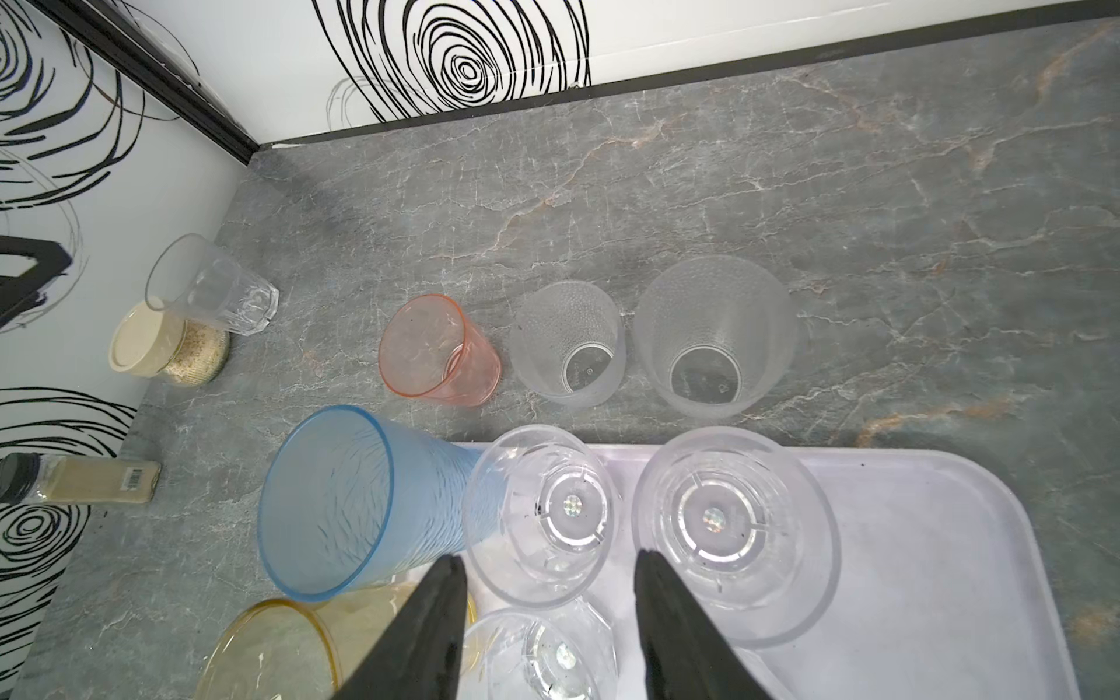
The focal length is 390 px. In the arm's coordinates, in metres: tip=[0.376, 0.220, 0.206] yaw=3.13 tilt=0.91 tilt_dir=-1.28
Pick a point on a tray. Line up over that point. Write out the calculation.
Tray: pixel (939, 623)
Spot straight below the gripper: (646, 535)
Gap right in the picture: about 0.147 m
Gap up in the picture: about -0.037 m
Picture right, in the arm's axes = (cos(yaw), sin(yaw)) = (cos(3.13), sin(3.13)) = (-1.000, 0.012)
Picture up, in the arm's axes = (-sin(yaw), cos(yaw)) = (-0.012, -1.000)
Move = gap right * picture right + gap up * picture up = 0.147 * (-1.000, 0.012) + (-0.037) * (-0.012, -1.000) = (-0.147, 0.039) m
Target = tip + move = (0.376, 0.220) + (-0.147, 0.039) = (0.229, 0.259) m
Distance to move = sqrt((-0.147)^2 + 0.039^2) = 0.152 m
Lined up before moving (within 0.02 m)? 0.152 >= 0.02, so no
